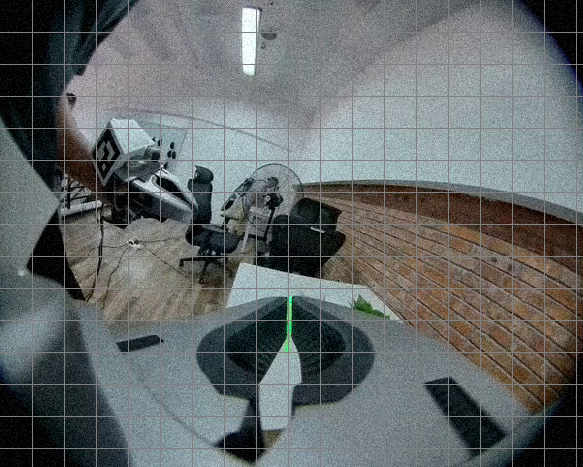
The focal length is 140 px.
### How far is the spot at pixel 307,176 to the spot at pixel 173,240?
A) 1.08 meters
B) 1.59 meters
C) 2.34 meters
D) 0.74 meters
C

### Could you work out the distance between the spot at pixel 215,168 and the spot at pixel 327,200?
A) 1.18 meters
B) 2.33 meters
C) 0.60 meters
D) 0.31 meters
B

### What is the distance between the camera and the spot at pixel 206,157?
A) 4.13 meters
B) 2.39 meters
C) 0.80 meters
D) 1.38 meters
B

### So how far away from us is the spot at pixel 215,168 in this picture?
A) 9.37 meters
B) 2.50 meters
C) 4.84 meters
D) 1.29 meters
B

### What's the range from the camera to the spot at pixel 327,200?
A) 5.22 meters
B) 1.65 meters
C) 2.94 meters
B

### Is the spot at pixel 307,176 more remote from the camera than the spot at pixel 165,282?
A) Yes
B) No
A

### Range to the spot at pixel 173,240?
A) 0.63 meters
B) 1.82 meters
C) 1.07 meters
B

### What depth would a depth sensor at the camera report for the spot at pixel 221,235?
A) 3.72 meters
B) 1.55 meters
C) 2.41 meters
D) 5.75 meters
B

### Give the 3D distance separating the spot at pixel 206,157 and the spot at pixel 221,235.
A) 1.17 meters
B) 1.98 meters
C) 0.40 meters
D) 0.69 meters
B

